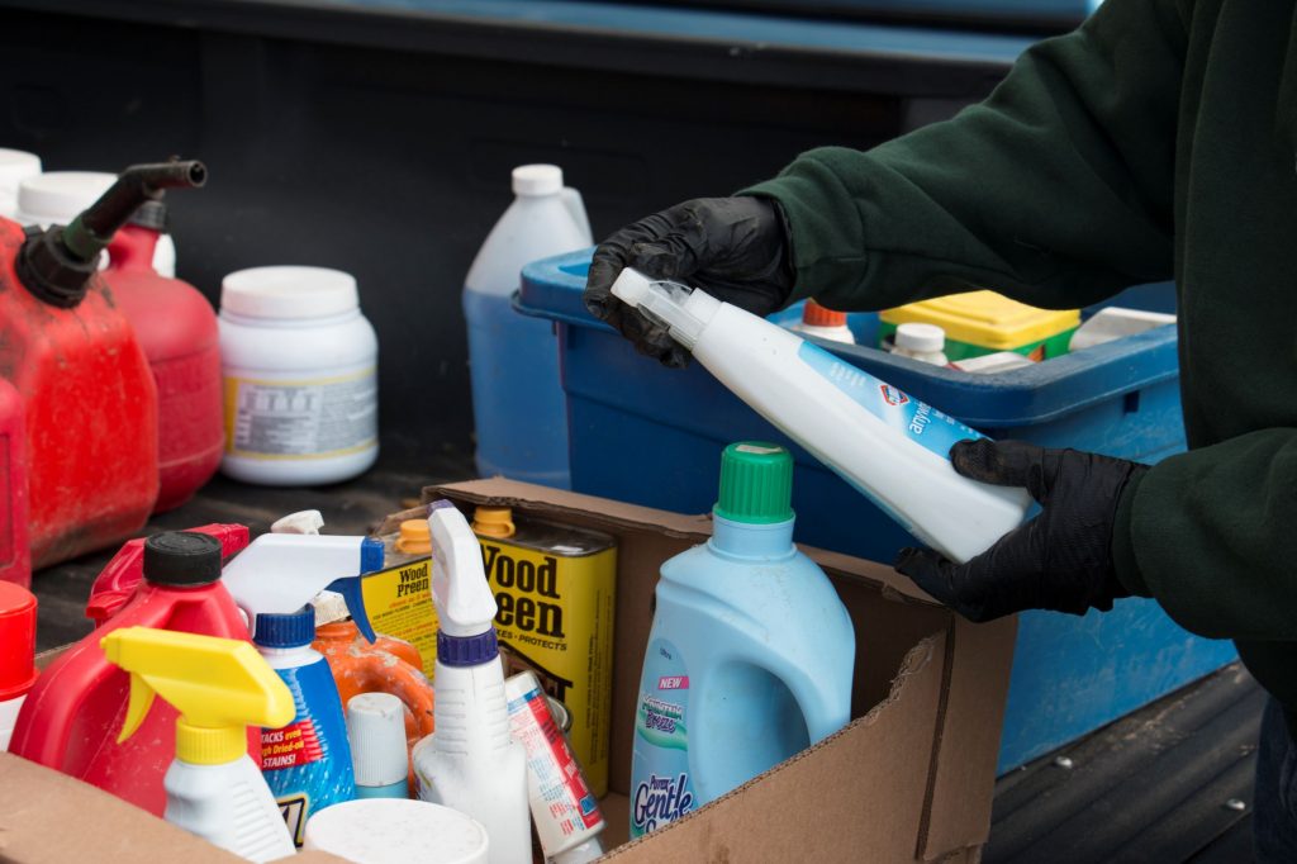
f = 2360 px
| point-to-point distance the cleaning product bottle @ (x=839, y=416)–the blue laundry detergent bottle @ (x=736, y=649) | 0.5 ft. |
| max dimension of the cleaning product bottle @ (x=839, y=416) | 1.0 ft. |
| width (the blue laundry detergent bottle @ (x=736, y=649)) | 0.4 ft. |
